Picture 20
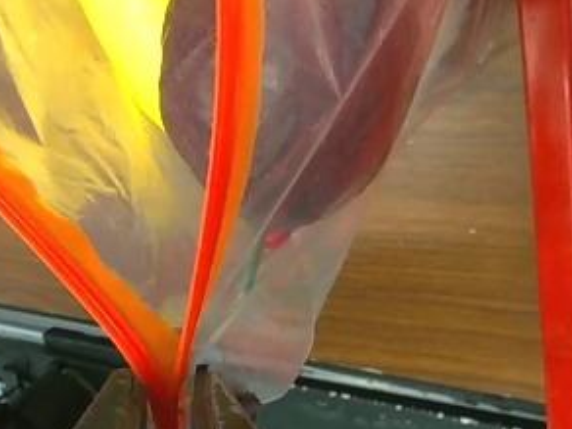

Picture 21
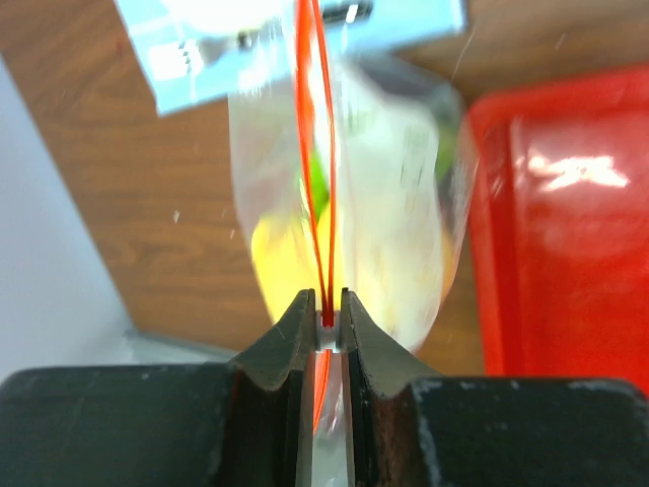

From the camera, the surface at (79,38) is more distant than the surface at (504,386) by 15 inches.
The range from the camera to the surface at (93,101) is 18 inches.
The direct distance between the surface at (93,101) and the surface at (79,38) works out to 3 inches.
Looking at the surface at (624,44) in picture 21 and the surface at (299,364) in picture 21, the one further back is the surface at (624,44) in picture 21.
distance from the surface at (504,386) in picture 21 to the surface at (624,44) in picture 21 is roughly 11 inches
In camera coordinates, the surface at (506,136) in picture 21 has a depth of 11 inches.
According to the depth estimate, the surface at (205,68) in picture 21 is 14 inches from the camera.
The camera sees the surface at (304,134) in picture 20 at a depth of 6 inches.
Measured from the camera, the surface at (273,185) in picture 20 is 6 inches away.
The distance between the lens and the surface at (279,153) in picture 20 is 6 inches.
